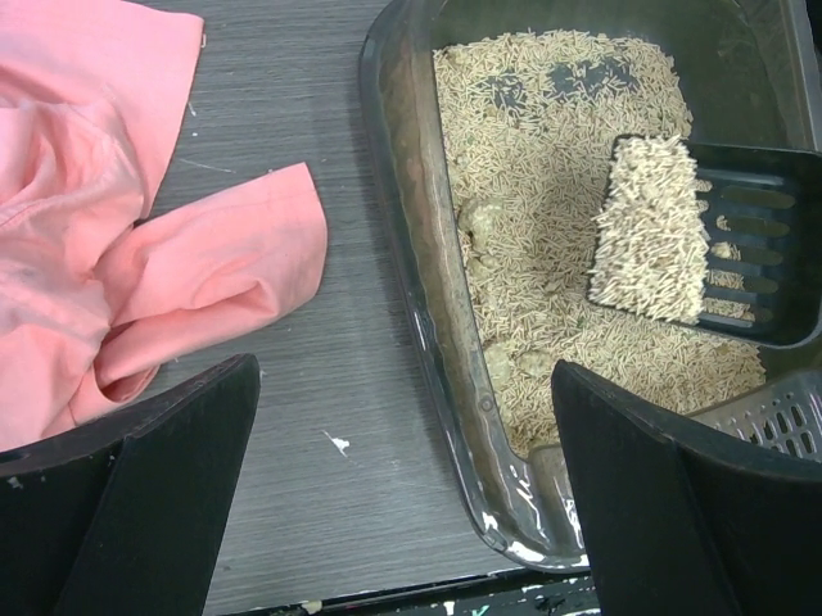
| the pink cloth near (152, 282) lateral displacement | 151 millimetres left |
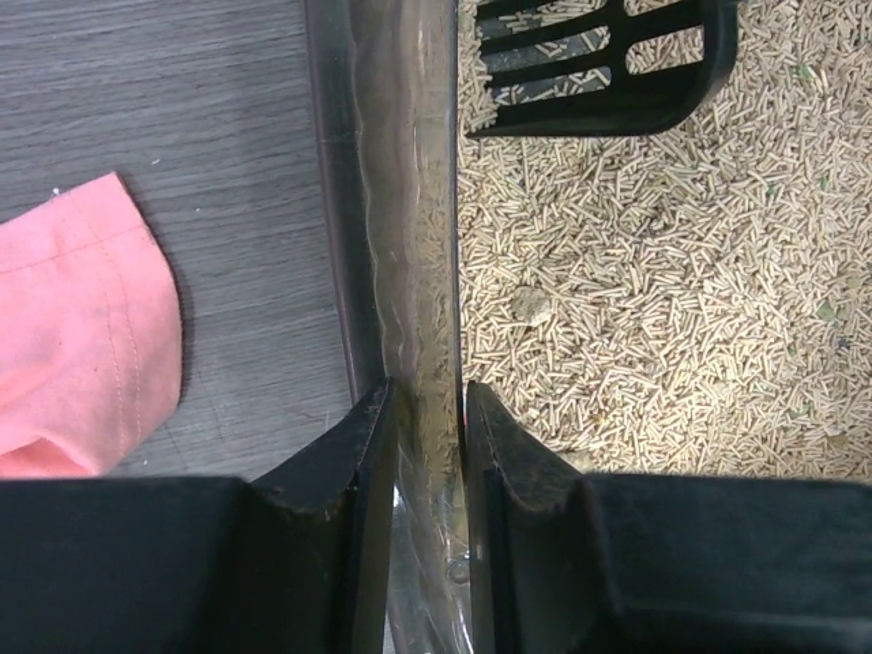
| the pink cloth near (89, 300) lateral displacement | 122 millimetres left |
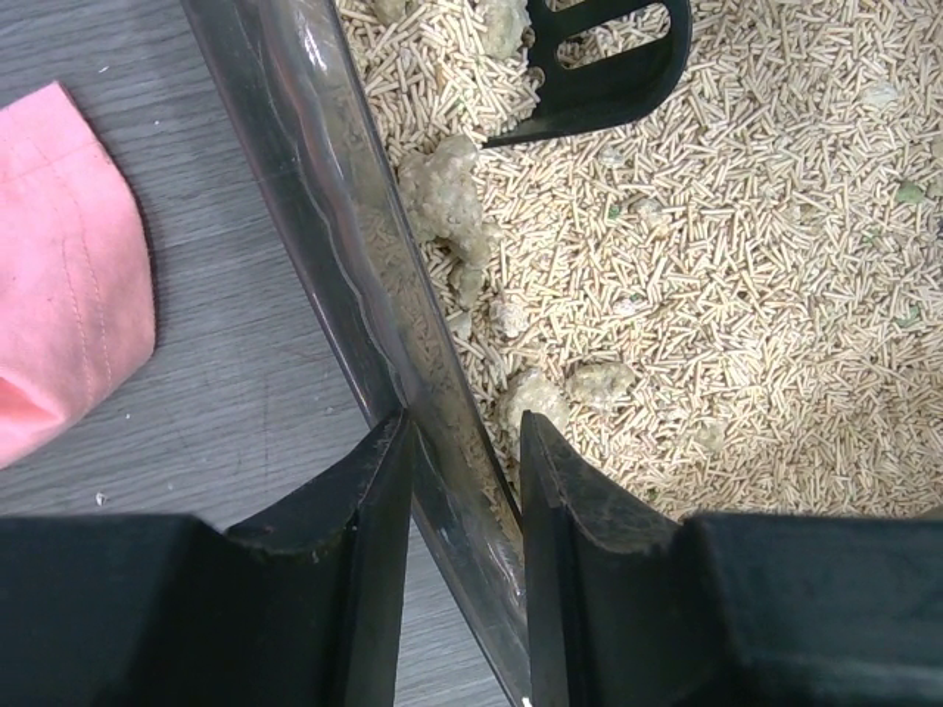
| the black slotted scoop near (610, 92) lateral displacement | 39 millimetres right |
